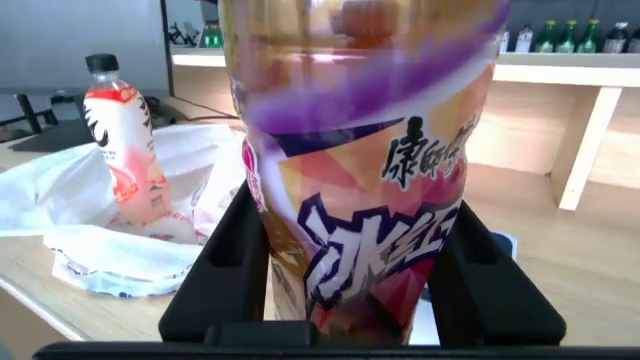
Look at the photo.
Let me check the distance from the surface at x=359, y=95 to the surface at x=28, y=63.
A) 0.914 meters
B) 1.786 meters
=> A)
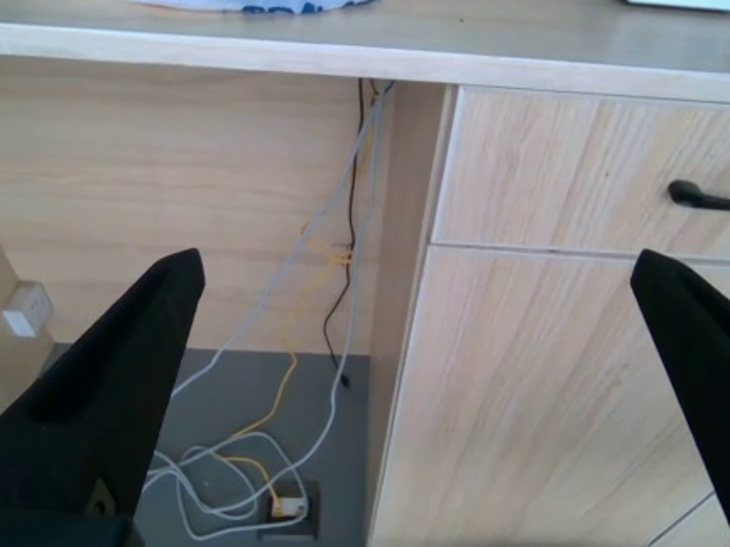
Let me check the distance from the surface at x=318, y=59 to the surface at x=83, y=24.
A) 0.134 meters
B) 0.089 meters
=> A)
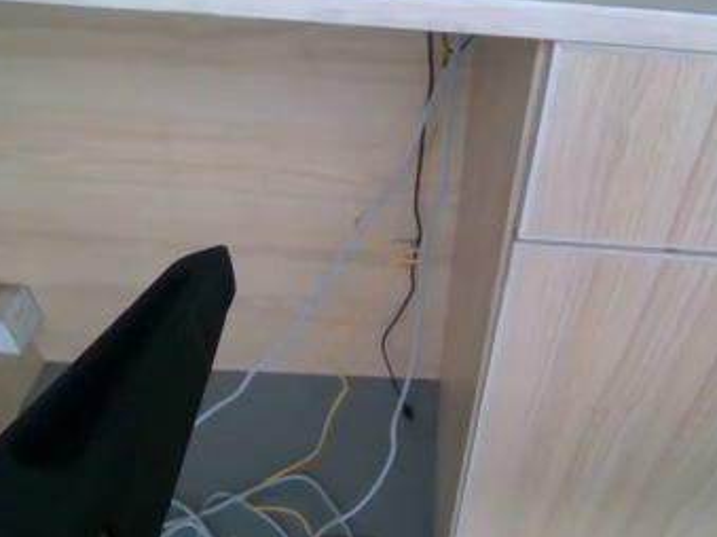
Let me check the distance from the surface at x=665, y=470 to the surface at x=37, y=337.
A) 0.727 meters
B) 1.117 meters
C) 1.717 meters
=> B)
